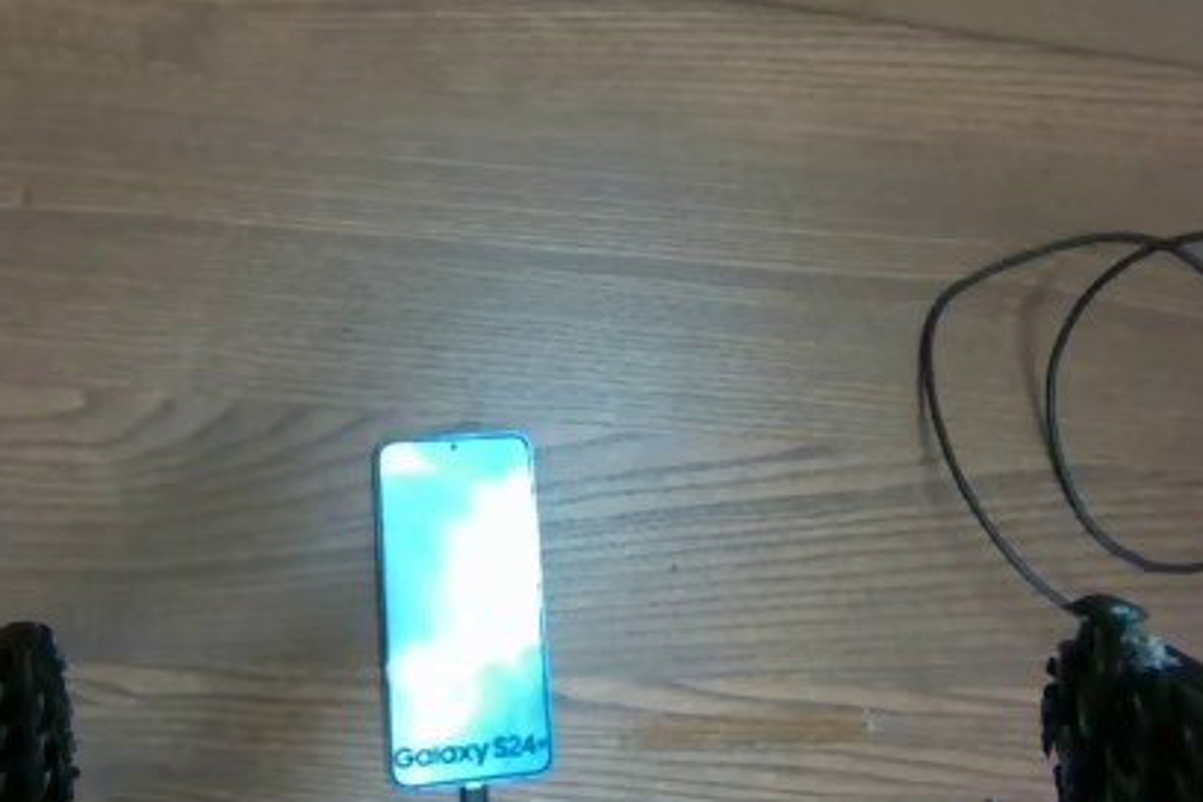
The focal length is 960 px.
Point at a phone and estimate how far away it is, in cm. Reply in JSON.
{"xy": [455, 482], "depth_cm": 46.4}
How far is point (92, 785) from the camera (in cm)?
41.7
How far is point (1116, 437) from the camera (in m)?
0.539
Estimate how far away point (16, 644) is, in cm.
8.6
